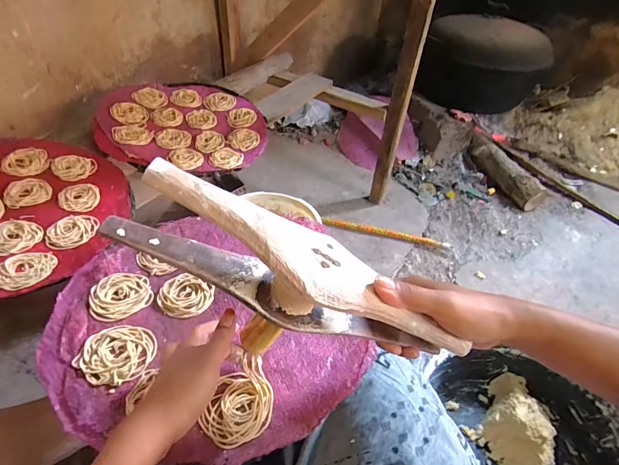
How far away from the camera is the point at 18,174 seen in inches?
25.47

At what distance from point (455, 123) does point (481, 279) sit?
26.14 inches

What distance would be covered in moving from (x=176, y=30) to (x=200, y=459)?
114.0cm

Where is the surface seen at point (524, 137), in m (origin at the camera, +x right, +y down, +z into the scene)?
(0.943, -0.417, 1.588)

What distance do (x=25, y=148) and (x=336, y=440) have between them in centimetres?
74.4

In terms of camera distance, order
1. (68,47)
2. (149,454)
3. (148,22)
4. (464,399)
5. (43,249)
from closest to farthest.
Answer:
1. (149,454)
2. (43,249)
3. (464,399)
4. (68,47)
5. (148,22)

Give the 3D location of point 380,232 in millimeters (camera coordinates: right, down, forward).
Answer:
(221, -1, 1129)

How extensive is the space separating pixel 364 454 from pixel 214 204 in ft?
1.160

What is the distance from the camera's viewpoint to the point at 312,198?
4.165 feet

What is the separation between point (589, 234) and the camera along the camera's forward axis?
118.8 cm

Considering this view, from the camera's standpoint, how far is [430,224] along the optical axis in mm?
1208

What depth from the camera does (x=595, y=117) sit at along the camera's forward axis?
1551 mm

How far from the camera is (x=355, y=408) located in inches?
18.12

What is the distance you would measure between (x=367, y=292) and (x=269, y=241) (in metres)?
0.087

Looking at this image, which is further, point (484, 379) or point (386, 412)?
point (484, 379)

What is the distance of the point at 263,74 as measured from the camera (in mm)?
1135

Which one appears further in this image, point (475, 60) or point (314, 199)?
point (475, 60)

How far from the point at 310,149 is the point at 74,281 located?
1.166m

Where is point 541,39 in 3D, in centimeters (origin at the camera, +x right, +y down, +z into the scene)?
(82.1, -68.2, 128.1)

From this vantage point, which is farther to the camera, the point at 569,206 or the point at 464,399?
the point at 569,206

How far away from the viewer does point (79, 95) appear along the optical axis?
934 mm

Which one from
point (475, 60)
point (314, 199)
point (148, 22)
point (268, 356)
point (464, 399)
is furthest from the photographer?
point (475, 60)

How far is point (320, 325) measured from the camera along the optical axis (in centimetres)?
31.4
